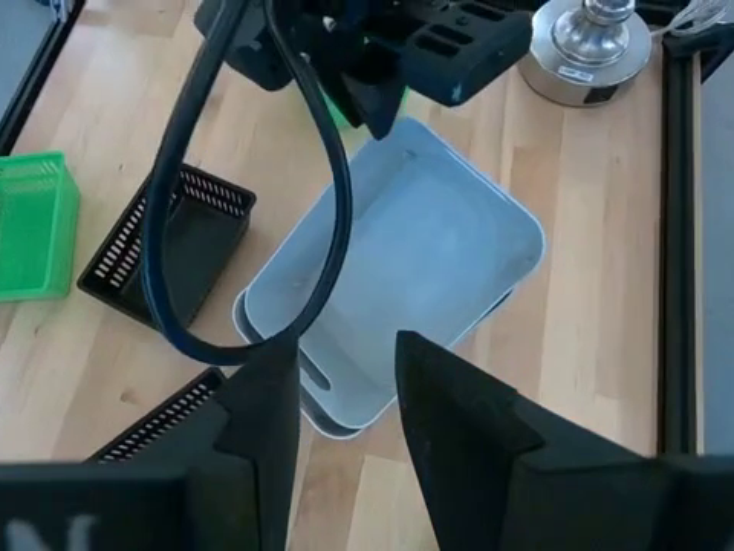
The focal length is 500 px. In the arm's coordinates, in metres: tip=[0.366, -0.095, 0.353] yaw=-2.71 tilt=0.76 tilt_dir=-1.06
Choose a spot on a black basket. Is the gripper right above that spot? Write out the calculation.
Black basket: at (211, 205)
Where the gripper would land: (351, 452)
Gap right in the picture ≈ -0.140 m
Gap up in the picture ≈ 0.246 m
Picture right, in the arm's axes = (cos(yaw), sin(yaw)) = (cos(-2.71), sin(-2.71)) = (-0.908, -0.418)
Picture up, in the arm's axes = (-sin(yaw), cos(yaw)) = (0.418, -0.908)
Move = gap right · picture right + gap up · picture up = -0.140 · (-0.908, -0.418) + 0.246 · (0.418, -0.908) = (0.230, -0.165) m
New position = tip + move = (0.366, -0.095) + (0.230, -0.165) = (0.596, -0.260) m
Distance to move = √(0.230² + (-0.165)²) = 0.283 m
Lined up (within 0.02 m)? 0.283 ≥ 0.02, so no
